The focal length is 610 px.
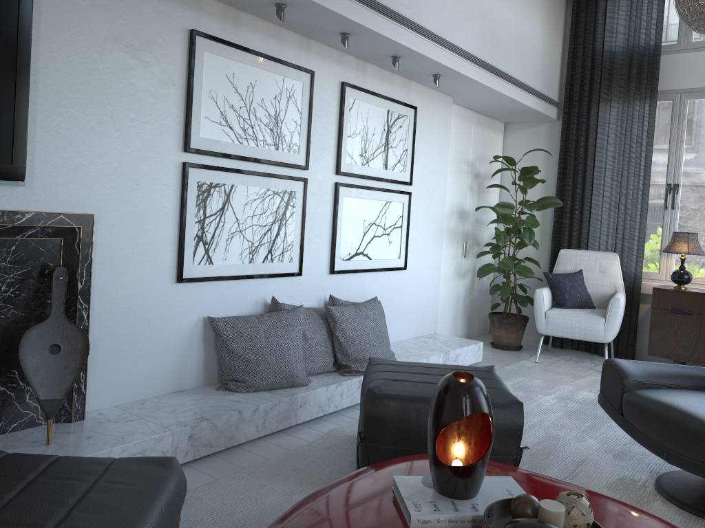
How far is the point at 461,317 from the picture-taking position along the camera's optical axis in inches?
199

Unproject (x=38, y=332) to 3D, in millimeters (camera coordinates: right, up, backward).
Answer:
(-1059, -314, -2061)

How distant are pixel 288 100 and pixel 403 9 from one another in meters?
0.78

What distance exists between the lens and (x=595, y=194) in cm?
485

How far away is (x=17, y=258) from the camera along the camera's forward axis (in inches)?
81.7

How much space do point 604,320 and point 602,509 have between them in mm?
2947

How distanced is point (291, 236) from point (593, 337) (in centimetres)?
235

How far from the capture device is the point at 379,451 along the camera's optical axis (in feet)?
6.90

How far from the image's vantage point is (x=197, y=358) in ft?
9.07

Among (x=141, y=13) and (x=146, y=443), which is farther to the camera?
(x=141, y=13)

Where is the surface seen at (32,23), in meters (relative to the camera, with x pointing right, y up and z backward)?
(-1.03, 0.70, -1.97)

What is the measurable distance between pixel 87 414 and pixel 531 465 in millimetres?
1760

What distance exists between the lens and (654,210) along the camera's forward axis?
15.5 feet

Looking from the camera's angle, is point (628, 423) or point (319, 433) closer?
point (628, 423)

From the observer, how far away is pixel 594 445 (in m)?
2.76

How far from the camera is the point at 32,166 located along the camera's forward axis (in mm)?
2124

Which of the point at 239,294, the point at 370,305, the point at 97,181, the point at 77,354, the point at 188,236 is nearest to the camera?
the point at 77,354

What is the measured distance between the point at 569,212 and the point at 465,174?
896mm

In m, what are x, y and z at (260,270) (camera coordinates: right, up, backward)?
(-0.45, -0.15, -3.02)

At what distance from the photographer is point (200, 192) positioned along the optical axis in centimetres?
269

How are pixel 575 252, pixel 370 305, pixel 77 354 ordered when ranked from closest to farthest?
pixel 77 354
pixel 370 305
pixel 575 252

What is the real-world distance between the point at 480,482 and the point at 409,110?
293cm

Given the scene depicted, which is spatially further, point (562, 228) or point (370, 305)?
point (562, 228)
